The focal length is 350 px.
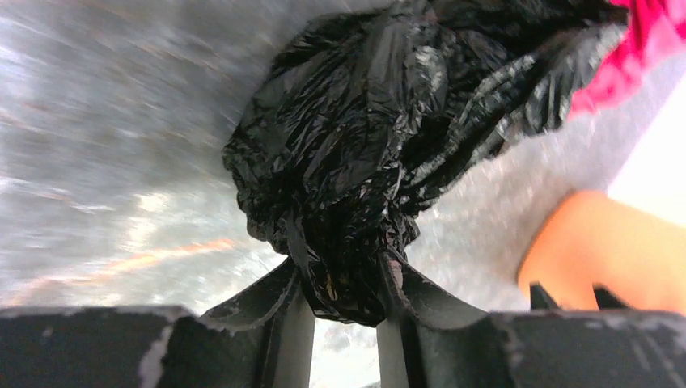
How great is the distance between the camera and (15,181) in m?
0.110

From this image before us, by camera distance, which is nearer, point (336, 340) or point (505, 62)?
point (505, 62)

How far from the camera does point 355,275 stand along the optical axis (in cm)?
11.6

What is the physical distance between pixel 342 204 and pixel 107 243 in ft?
0.320

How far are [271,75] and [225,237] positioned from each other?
0.263 feet

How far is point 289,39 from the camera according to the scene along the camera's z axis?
0.144 m

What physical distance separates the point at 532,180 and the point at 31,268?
43.4 centimetres

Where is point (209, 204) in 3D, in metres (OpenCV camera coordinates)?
(-0.062, 0.004, 0.157)

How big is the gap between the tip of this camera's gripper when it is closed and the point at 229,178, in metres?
0.058

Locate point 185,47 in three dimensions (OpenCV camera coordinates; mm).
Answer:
(-57, -52, 122)

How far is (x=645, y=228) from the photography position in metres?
0.473

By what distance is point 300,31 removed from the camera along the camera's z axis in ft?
0.477

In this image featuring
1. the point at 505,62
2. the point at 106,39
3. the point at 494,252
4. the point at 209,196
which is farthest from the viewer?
the point at 494,252

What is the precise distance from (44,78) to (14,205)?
4.3 centimetres

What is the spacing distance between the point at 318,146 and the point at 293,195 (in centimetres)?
1.9

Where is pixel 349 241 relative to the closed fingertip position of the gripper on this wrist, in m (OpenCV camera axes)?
(0.002, -0.004, -0.036)

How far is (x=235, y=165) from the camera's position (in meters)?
0.133

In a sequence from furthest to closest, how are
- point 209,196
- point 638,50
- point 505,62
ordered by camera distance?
point 638,50 → point 209,196 → point 505,62

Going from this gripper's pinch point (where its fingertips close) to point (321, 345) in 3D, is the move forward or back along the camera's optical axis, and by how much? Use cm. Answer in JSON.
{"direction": "forward", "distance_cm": 12.9}

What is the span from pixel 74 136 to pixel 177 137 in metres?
0.032

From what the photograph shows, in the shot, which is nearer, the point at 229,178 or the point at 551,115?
the point at 551,115

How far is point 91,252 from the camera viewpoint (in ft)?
0.441

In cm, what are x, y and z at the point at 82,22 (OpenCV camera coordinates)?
(-7.9, -5.1, 10.2)

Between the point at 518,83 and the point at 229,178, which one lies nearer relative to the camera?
the point at 518,83

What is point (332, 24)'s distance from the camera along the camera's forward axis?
145 millimetres

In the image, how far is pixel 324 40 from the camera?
0.463 feet

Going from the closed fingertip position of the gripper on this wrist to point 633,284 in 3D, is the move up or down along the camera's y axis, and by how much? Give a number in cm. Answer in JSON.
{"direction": "down", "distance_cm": 9.5}
